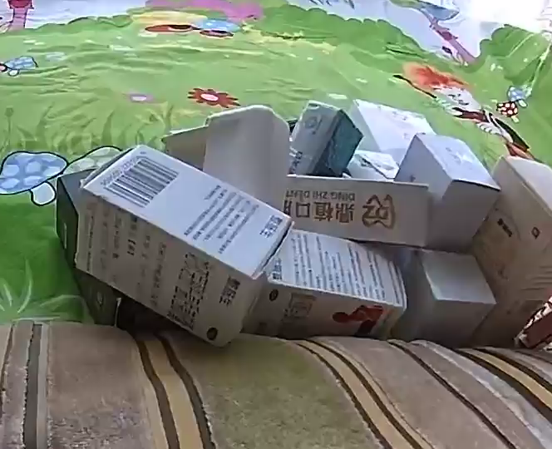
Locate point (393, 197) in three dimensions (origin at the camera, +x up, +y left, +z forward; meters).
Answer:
(0.015, -0.057, 0.245)

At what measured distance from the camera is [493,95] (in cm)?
65.1

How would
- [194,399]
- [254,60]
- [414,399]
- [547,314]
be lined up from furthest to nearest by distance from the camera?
1. [254,60]
2. [547,314]
3. [414,399]
4. [194,399]

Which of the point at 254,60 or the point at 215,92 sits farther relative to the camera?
the point at 254,60

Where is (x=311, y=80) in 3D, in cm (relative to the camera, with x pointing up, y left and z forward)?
(14.3, -4.0, 49.4)

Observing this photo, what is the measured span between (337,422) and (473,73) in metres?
0.669

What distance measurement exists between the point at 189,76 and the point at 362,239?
26.2 centimetres

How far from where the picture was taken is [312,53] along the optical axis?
1.833 ft

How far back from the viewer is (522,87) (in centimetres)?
62.9

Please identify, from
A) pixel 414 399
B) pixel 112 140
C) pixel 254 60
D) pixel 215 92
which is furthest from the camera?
pixel 254 60

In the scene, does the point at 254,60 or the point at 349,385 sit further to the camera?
the point at 254,60

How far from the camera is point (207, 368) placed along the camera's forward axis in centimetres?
15.7

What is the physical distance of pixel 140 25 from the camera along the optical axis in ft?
1.730

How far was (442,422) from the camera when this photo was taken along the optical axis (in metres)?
0.151

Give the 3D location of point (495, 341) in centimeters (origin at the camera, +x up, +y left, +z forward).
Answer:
(-5.8, -13.0, 27.3)

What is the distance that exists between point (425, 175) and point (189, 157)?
12.0cm

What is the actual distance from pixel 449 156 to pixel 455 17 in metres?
0.645

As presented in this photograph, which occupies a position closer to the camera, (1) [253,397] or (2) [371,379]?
(1) [253,397]

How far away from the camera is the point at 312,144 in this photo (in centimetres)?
28.0

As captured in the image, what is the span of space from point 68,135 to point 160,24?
268mm

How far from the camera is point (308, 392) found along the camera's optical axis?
0.154 meters

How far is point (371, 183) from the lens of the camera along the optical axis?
248 mm
